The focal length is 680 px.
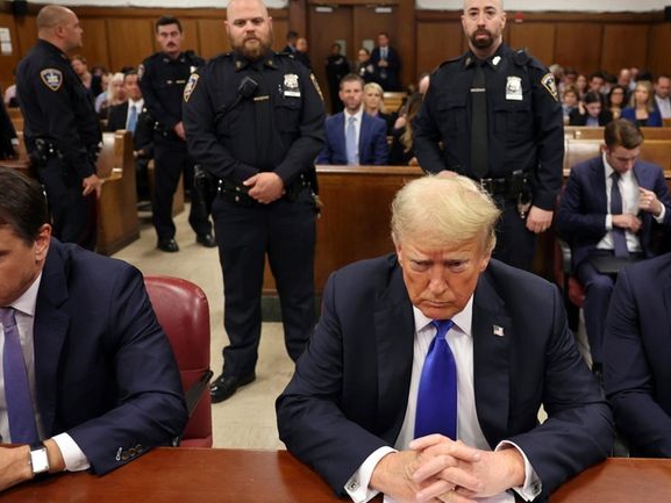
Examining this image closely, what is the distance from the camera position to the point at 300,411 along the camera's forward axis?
1.43 meters

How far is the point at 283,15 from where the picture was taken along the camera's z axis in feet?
41.5

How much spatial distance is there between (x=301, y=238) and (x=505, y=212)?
3.07 feet

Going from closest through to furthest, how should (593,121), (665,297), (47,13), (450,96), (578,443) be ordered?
(578,443)
(665,297)
(450,96)
(47,13)
(593,121)

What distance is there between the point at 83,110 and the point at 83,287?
9.13 feet

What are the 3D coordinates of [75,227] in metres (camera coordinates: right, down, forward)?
(-1.54, -0.14, 4.10)

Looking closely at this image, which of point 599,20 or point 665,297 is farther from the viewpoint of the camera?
point 599,20

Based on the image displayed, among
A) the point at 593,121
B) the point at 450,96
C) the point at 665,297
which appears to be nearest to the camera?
the point at 665,297

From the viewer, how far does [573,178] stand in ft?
11.2

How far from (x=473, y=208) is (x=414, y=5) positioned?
1232cm

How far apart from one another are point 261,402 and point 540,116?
1.82 metres

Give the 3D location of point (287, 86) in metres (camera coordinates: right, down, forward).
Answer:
(-0.21, -0.72, 2.97)

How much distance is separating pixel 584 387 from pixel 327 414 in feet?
1.81

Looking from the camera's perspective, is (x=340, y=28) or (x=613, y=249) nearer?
(x=613, y=249)

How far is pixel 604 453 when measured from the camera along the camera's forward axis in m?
1.28

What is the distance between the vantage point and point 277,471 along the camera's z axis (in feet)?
4.13

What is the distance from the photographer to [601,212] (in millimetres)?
3351

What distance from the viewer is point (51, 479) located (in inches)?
50.0

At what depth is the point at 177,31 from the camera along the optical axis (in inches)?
212

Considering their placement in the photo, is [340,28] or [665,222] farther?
[340,28]

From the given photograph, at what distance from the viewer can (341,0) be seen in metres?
12.5

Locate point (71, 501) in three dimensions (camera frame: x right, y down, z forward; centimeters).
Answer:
(-45, 43, 119)

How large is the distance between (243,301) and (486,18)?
1.64 m
